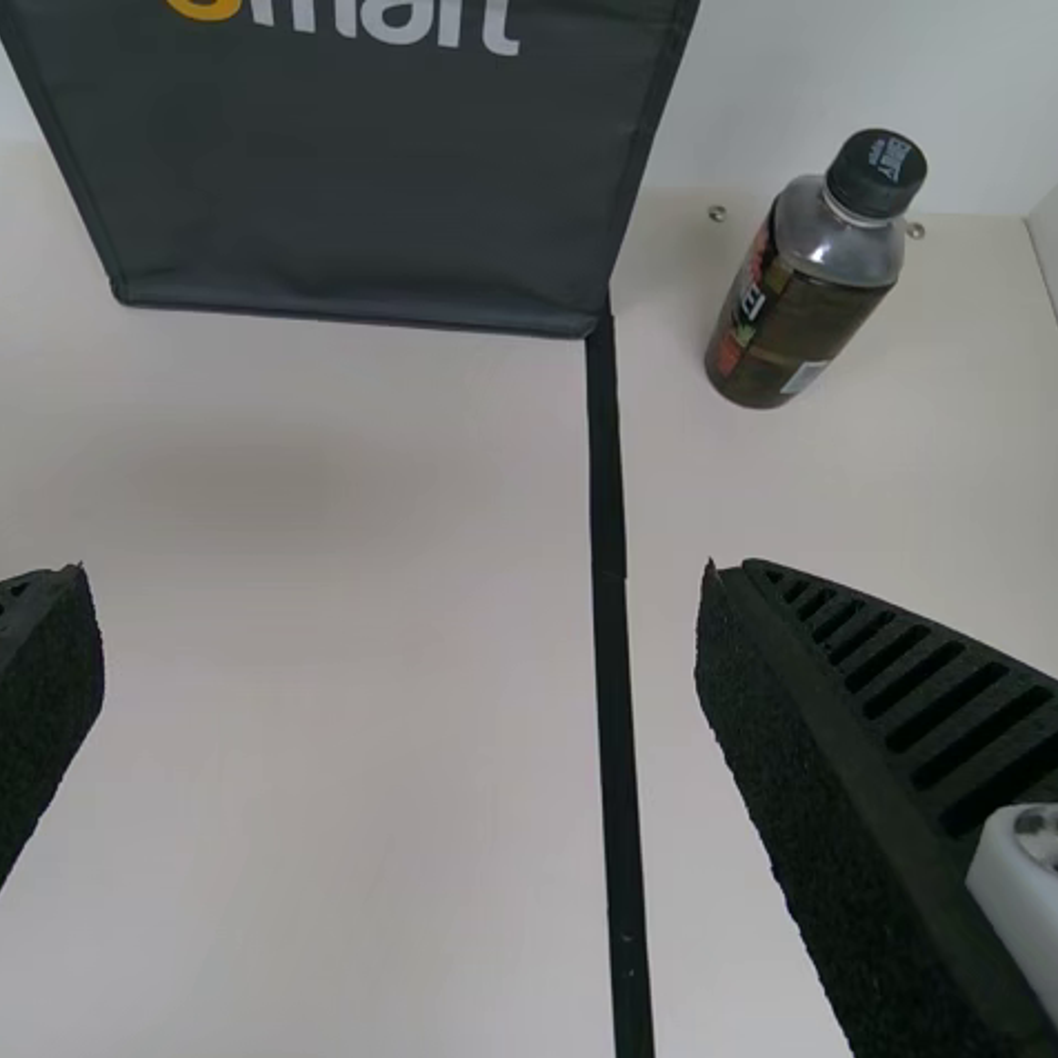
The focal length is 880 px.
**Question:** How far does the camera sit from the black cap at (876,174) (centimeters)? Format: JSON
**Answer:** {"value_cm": 39.5}

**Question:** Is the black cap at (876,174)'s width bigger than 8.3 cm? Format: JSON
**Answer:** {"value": false}

